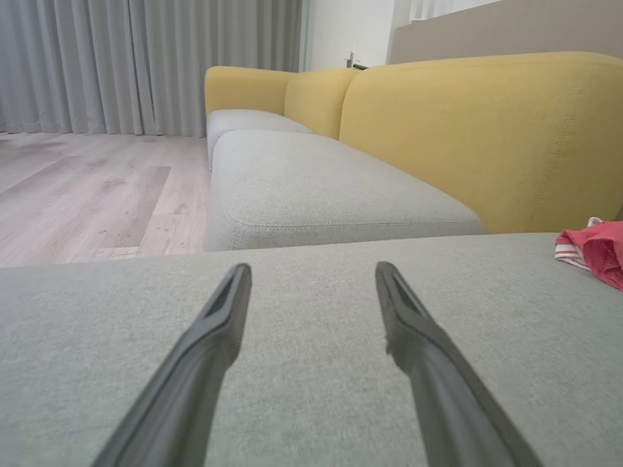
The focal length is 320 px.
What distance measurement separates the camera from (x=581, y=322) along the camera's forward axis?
0.833 ft

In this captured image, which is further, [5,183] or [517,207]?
[5,183]

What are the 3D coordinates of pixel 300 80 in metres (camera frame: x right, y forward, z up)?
(-0.077, 2.187, 1.040)

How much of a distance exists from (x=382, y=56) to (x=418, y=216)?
147.7 centimetres

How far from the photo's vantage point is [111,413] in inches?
6.08

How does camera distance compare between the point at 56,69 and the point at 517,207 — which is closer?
the point at 517,207

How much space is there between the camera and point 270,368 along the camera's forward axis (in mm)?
189

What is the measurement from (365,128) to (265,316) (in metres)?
1.22

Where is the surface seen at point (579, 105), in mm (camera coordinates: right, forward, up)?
(498, 577, 239)

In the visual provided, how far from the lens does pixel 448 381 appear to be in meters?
0.06

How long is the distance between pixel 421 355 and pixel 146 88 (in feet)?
11.84

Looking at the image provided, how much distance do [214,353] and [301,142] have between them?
1090 mm

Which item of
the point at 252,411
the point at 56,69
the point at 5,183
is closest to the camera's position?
the point at 252,411

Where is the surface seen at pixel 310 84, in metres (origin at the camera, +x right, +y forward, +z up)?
(-0.006, 1.942, 0.900)

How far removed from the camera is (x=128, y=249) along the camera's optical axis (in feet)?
3.50

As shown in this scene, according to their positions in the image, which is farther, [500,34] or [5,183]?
[5,183]

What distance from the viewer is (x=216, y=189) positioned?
748 mm

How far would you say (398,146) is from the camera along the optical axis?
107.8 centimetres

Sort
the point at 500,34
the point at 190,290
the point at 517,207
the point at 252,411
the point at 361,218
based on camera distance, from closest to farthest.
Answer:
the point at 252,411, the point at 190,290, the point at 361,218, the point at 517,207, the point at 500,34

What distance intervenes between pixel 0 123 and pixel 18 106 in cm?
23.0

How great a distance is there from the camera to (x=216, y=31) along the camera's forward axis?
299.2 centimetres

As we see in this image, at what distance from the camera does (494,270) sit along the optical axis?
0.34 m

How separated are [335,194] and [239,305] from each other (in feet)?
1.81
